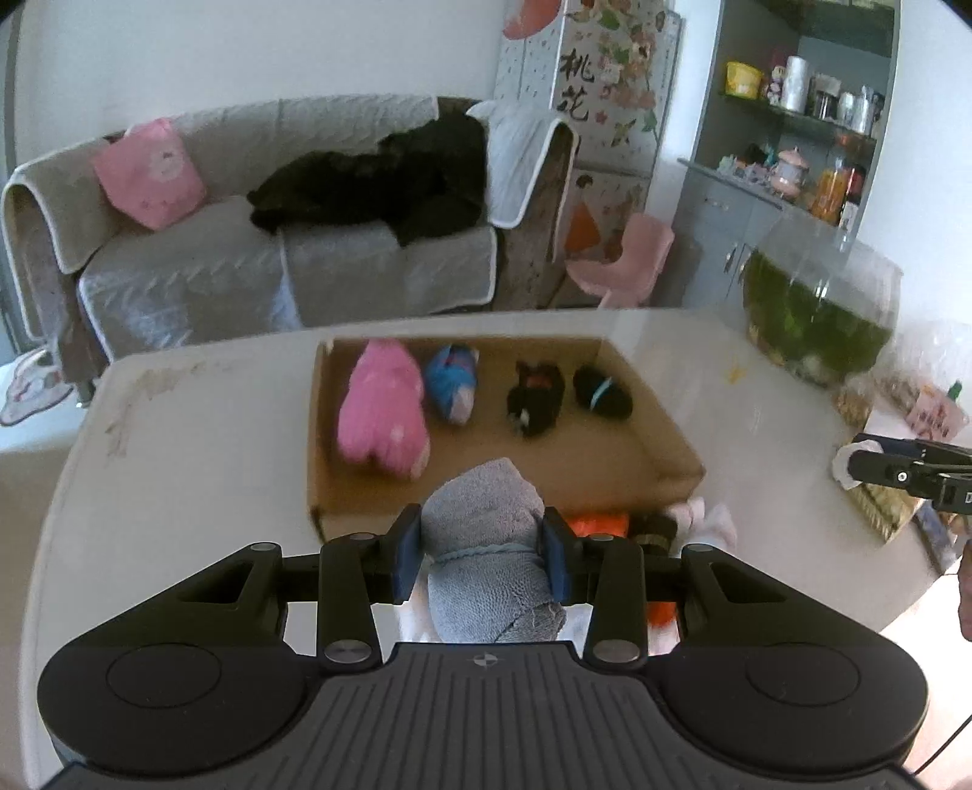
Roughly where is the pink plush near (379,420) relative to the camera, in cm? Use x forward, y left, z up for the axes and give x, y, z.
34.9, 8.2, -0.2

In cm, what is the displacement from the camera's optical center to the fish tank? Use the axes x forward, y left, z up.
56.6, -53.6, 19.3

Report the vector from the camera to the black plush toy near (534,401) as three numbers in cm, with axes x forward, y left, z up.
43.2, -4.7, 1.6

